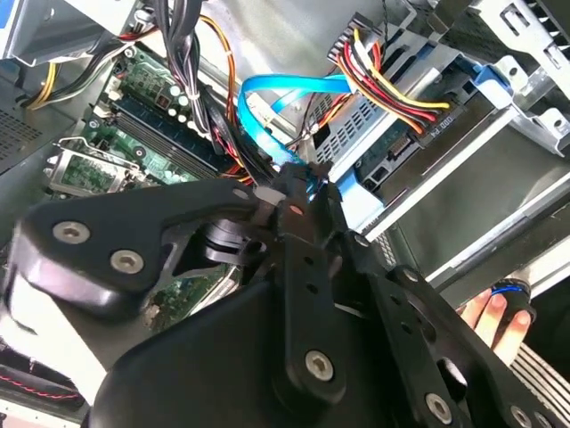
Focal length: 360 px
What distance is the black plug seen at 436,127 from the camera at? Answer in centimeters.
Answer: 15.5 centimeters
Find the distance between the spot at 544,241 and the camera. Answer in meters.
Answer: 0.175 meters
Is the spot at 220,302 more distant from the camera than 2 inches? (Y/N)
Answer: Y
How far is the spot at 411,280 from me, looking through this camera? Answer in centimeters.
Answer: 11.5 centimeters
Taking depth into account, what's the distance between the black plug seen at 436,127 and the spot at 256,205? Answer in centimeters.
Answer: 9.4 centimeters
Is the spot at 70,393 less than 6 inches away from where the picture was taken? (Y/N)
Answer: N
